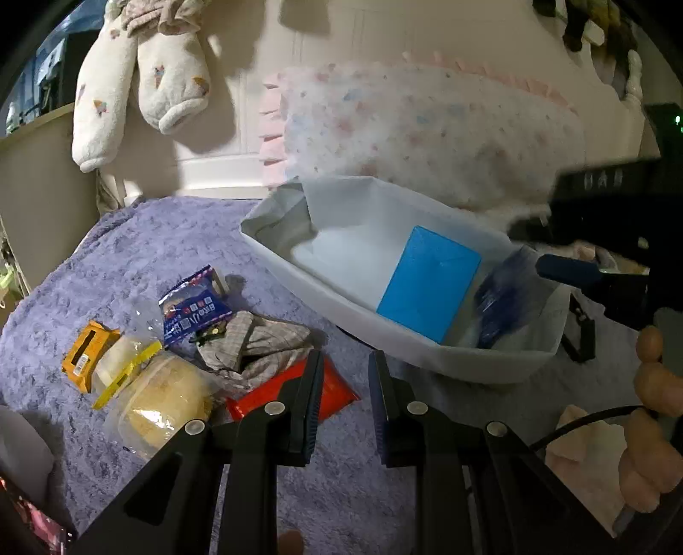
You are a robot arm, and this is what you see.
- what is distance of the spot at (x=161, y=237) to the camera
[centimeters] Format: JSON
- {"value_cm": 37.6}
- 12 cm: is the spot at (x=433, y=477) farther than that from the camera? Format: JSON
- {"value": false}
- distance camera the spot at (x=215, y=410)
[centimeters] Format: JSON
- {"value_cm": 19.5}
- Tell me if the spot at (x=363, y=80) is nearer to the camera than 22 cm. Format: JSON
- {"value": false}
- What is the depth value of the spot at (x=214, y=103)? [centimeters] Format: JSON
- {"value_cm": 36.7}
